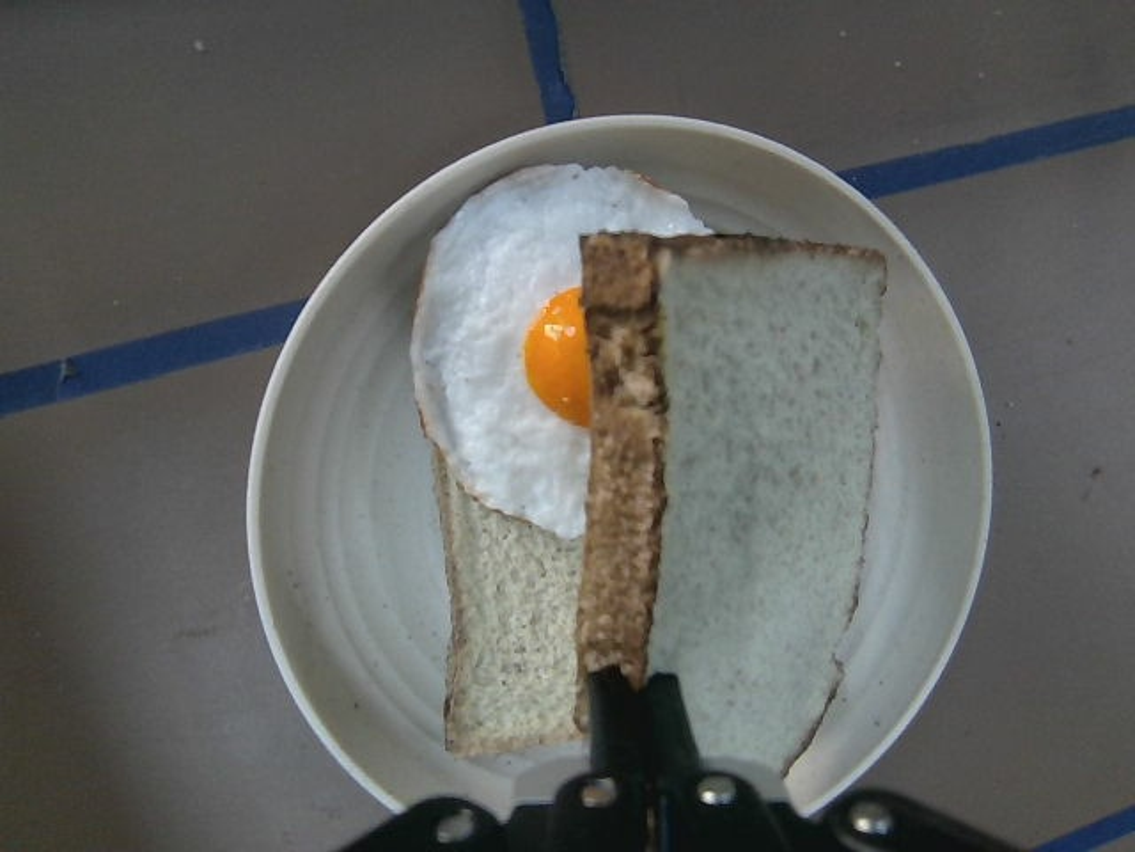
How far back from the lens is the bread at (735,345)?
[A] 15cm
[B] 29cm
A
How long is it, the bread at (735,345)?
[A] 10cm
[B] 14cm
A
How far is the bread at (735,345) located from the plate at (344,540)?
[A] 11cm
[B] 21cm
A
